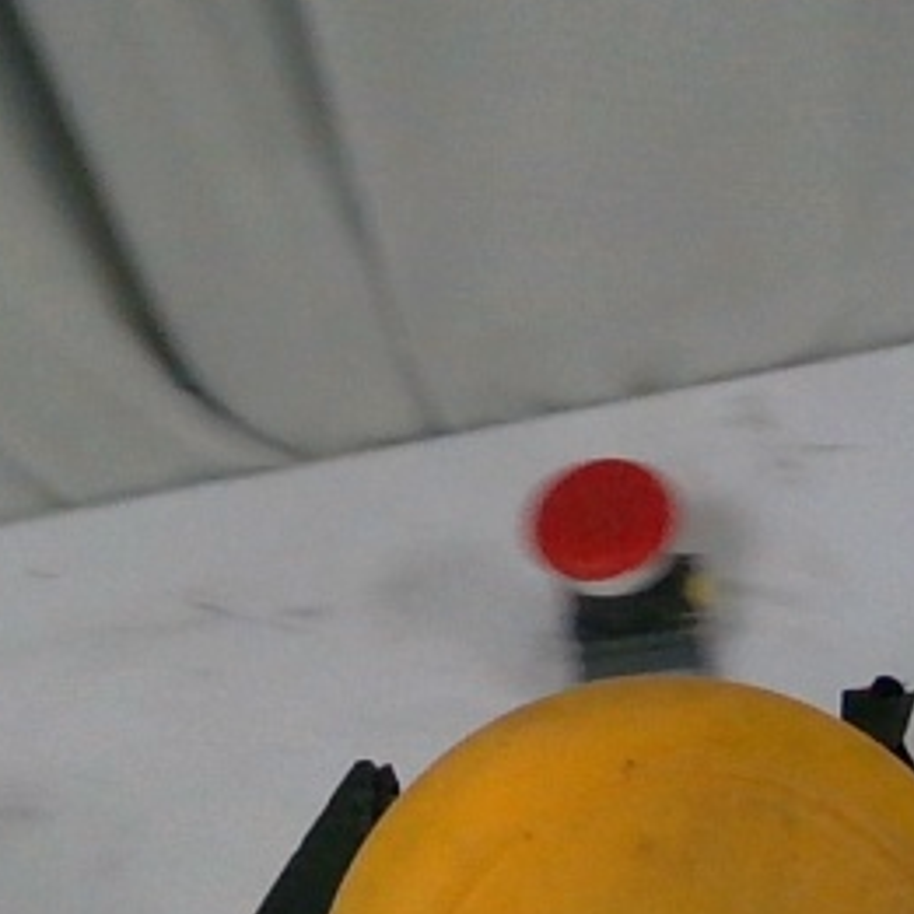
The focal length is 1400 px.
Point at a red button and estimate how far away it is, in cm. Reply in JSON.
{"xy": [604, 520], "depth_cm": 36.4}
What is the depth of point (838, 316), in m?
0.43
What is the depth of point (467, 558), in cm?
46.7
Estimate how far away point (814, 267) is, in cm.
41.4
